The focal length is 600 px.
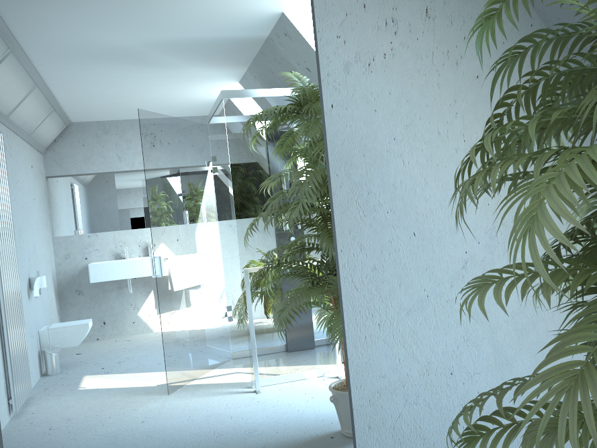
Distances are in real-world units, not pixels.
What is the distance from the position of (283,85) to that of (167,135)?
0.42 meters

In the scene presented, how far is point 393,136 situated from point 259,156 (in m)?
0.48

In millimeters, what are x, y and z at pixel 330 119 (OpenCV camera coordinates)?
(109, -352, 2022)

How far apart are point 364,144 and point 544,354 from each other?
41.2 inches

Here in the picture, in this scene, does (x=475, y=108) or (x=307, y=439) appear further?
(x=475, y=108)

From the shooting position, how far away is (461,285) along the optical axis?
2.14 meters

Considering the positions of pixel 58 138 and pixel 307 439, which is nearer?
pixel 58 138

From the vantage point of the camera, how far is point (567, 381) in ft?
2.80

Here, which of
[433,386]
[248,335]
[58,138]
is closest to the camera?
[58,138]

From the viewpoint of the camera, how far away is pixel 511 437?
1.12m

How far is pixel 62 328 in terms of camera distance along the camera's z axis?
1816 millimetres

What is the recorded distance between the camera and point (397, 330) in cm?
207

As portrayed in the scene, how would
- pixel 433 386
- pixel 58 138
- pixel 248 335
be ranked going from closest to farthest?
1. pixel 58 138
2. pixel 248 335
3. pixel 433 386

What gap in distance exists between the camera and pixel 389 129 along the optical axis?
2074 millimetres

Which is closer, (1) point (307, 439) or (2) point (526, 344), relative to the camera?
(1) point (307, 439)

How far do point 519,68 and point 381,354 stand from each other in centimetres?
106

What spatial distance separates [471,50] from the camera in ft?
7.08

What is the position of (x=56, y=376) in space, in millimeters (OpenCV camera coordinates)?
(-737, 464, 1809)

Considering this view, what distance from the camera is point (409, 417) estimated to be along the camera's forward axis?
208 cm

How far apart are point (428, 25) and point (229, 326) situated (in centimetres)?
126

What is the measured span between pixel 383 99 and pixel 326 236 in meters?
0.51

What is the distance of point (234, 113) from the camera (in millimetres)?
1956

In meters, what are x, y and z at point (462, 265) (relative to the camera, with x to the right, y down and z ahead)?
(0.59, 0.15, 2.14)
